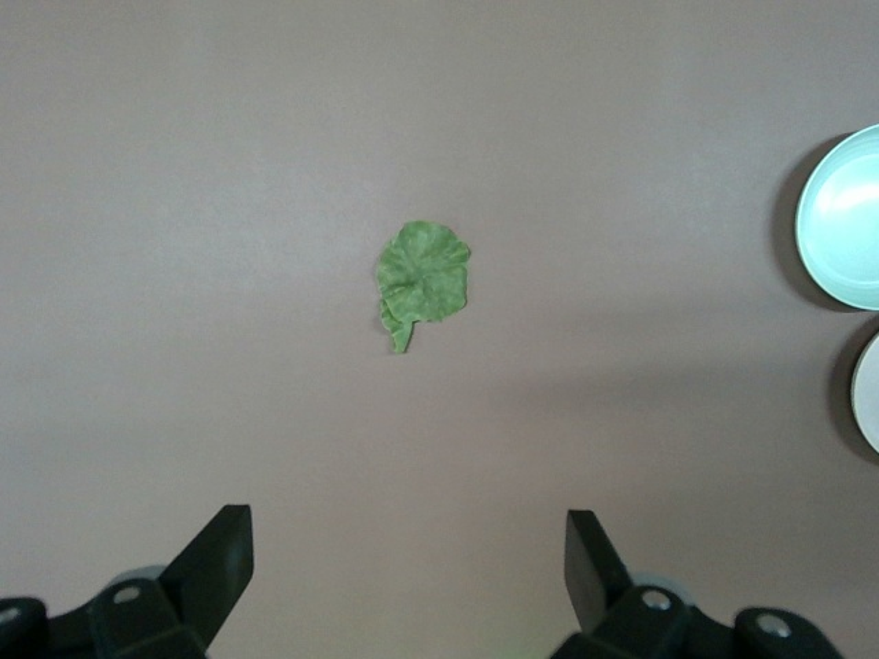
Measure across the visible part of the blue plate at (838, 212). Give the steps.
Physical span ≈ 16.3 cm
Opposite edges: (837, 144), (837, 298)
Span in the image = 298 - 144 = 154 px
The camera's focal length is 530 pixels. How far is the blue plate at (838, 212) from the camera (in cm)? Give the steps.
Depth = focal length * physical span / span in the image = 530 * 16.3 / 154 = 56.1 cm
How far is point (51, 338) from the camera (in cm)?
62.1
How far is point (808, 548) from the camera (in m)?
0.639
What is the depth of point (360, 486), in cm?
63.9
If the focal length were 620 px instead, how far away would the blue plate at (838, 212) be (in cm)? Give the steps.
Depth = focal length * physical span / span in the image = 620 * 16.3 / 154 = 65.6 cm
